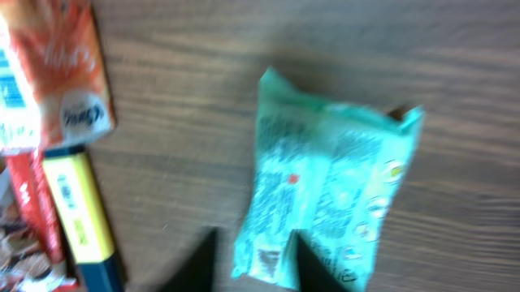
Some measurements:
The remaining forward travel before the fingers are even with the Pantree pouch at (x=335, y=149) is 38 mm.
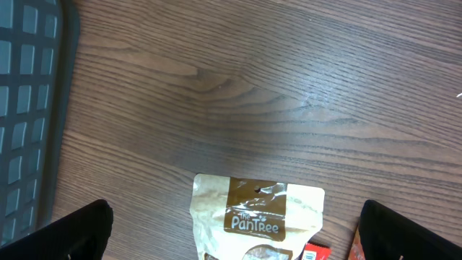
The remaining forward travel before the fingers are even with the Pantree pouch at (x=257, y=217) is 129 mm.
